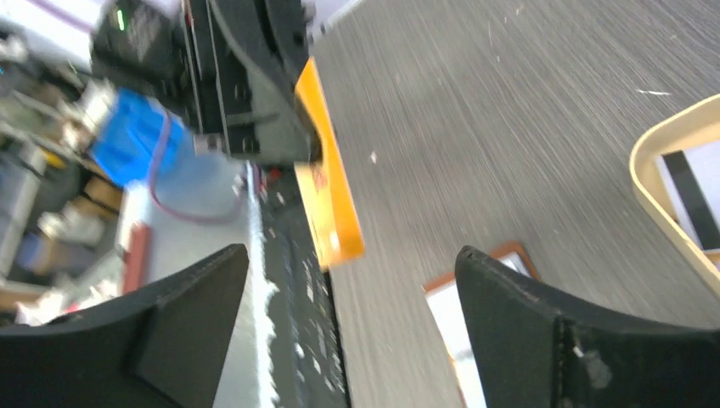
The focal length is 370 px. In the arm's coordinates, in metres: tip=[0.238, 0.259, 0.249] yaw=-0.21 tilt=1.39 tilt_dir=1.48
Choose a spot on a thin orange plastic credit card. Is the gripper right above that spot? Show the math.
Thin orange plastic credit card: pixel (331, 212)
Spot straight below the gripper: (358, 258)
Gap right in the picture ≈ -0.007 m
Gap up in the picture ≈ 0.019 m
Picture right, in the arm's axes = (cos(yaw), sin(yaw)) = (cos(-0.21), sin(-0.21)) = (0.978, -0.208)
Picture up, in the arm's axes = (-sin(yaw), cos(yaw)) = (0.208, 0.978)
Move = gap right × picture right + gap up × picture up = -0.007 × (0.978, -0.208) + 0.019 × (0.208, 0.978) = (-0.003, 0.020) m
New position = tip + move = (0.238, 0.259) + (-0.003, 0.020) = (0.235, 0.279) m
Distance to move = √((-0.003)² + 0.020²) = 0.02022 m
Lined up (within 0.02 m)? 0.02022 ≥ 0.02, so no
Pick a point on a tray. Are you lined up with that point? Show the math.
Tray: pixel (686, 131)
Spot straight below the gripper: (358, 258)
Gap right in the picture ≈ 0.174 m
Gap up in the picture ≈ 0.127 m
Picture right, in the arm's axes = (cos(yaw), sin(yaw)) = (cos(-0.21), sin(-0.21)) = (0.978, -0.208)
Picture up, in the arm's axes = (-sin(yaw), cos(yaw)) = (0.208, 0.978)
Move = gap right × picture right + gap up × picture up = 0.174 × (0.978, -0.208) + 0.127 × (0.208, 0.978) = (0.197, 0.088) m
New position = tip + move = (0.238, 0.259) + (0.197, 0.088) = (0.435, 0.347) m
Distance to move = √(0.197² + 0.088²) = 0.216 m
Lined up (within 0.02 m)? 0.216 ≥ 0.02, so no
